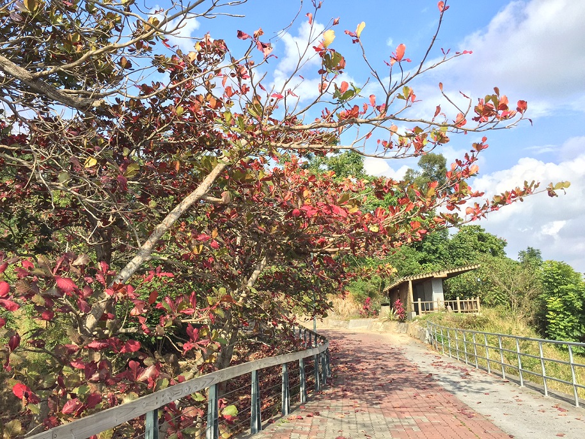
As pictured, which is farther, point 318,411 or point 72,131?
point 318,411

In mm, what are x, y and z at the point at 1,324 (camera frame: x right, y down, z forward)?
(-1655, 595, 2516)

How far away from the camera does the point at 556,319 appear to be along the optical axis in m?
27.0

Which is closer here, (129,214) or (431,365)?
(129,214)

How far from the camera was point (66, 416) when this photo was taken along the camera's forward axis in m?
3.24

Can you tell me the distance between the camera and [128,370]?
3.91m

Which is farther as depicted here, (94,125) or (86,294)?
(94,125)

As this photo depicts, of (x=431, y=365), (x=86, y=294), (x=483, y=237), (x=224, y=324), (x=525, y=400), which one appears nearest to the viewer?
(x=86, y=294)

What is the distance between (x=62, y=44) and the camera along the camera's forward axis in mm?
4789

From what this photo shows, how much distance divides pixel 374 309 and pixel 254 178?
118 feet

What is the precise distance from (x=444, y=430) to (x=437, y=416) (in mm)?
977

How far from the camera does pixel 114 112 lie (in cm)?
490

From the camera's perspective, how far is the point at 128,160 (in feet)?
16.2

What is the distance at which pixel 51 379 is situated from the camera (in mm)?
3561

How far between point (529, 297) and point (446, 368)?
19509mm

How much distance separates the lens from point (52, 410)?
11.4 feet

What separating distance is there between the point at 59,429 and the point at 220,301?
2.22 m

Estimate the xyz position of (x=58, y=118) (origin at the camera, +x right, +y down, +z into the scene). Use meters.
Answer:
(-2.34, -1.01, 4.43)

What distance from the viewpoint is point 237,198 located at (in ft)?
16.7

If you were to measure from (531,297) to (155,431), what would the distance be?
31.1m

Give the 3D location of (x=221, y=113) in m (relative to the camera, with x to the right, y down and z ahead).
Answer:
(-0.78, -1.16, 4.84)

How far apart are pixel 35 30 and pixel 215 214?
277 cm

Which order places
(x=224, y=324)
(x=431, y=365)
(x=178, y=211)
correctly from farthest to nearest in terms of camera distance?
(x=431, y=365) > (x=224, y=324) > (x=178, y=211)
